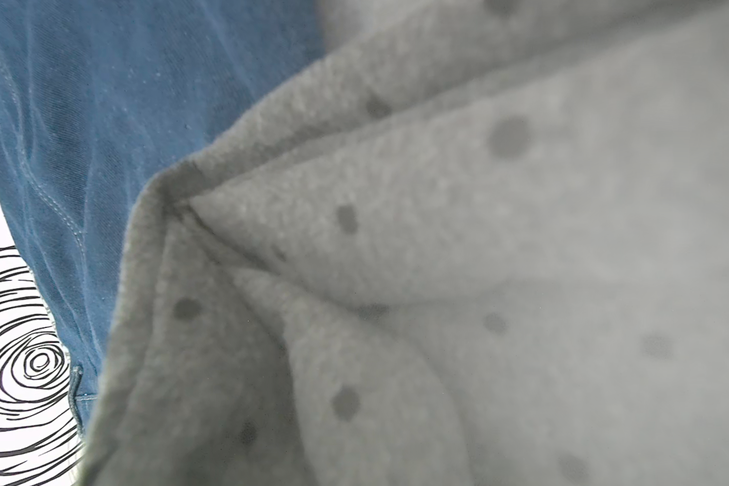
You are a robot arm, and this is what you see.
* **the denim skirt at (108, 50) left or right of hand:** Left.
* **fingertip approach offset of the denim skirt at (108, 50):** 0.05m.
